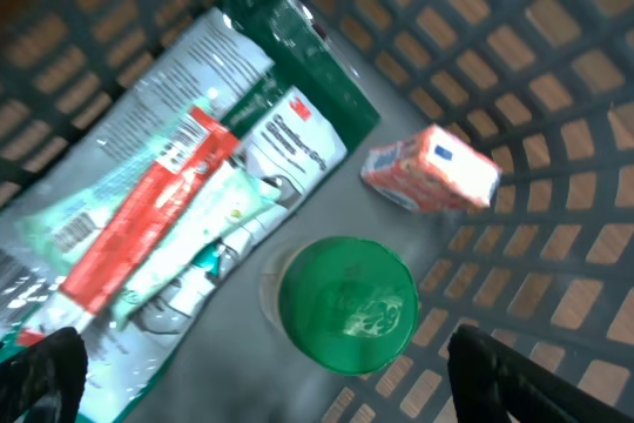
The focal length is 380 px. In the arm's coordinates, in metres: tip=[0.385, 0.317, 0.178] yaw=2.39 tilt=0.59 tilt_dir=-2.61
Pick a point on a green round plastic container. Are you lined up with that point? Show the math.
Green round plastic container: at (348, 293)
Spot straight below the gripper: (221, 288)
Gap right in the image ≈ 0.045 m
Gap up in the image ≈ 0.008 m
Image right, in the arm's axes = (cos(yaw), sin(yaw)) = (cos(2.39), sin(2.39)) = (-0.731, 0.683)
Image up, in the arm's axes = (-sin(yaw), cos(yaw)) = (-0.683, -0.731)
Move = gap right × image right + gap up × image up = 0.045 × (-0.731, 0.683) + 0.008 × (-0.683, -0.731) = (-0.038, 0.025) m
New position = tip + move = (0.385, 0.317) + (-0.038, 0.025) = (0.347, 0.342) m
Length of the move = √((-0.038)² + 0.025²) = 0.045 m
Lined up (within 0.02 m)? 0.045 ≥ 0.02, so no
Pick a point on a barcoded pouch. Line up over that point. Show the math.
Barcoded pouch: at (202, 145)
Spot straight below the gripper: (221, 288)
Gap right in the image ≈ -0.016 m
Gap up in the image ≈ 0.084 m
Image right, in the arm's axes = (cos(yaw), sin(yaw)) = (cos(2.39), sin(2.39)) = (-0.731, 0.683)
Image up, in the arm's axes = (-sin(yaw), cos(yaw)) = (-0.683, -0.731)
Move = gap right × image right + gap up × image up = -0.016 × (-0.731, 0.683) + 0.084 × (-0.683, -0.731) = (-0.046, -0.072) m
New position = tip + move = (0.385, 0.317) + (-0.046, -0.072) = (0.339, 0.245) m
Length of the move = √((-0.046)² + (-0.072)²) = 0.085 m
Lined up before moving (within 0.02 m)? 0.085 ≥ 0.02, so no
